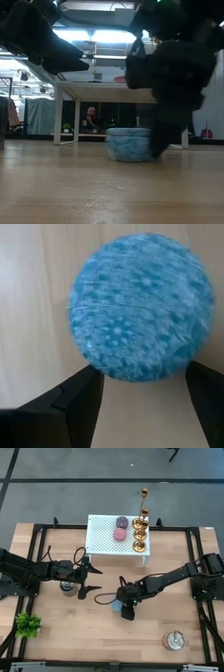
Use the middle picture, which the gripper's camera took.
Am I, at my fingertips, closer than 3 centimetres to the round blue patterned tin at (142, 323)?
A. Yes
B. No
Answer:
B
